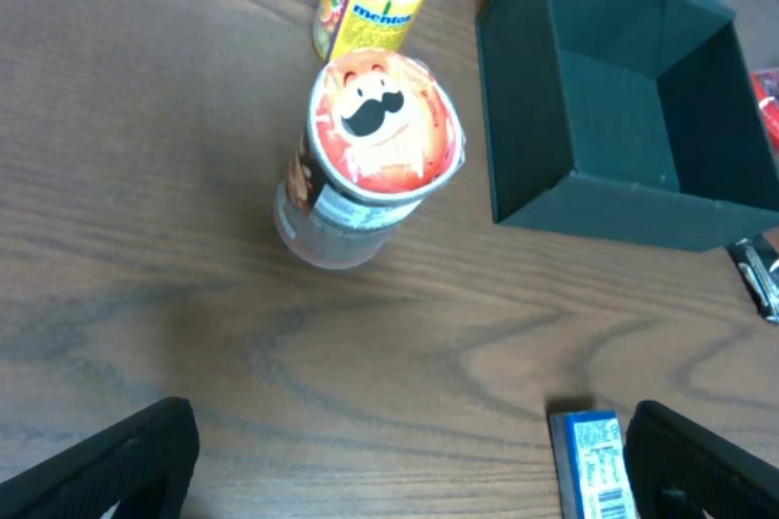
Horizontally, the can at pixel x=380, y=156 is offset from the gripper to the left.
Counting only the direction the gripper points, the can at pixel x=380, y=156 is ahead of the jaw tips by 13 cm.
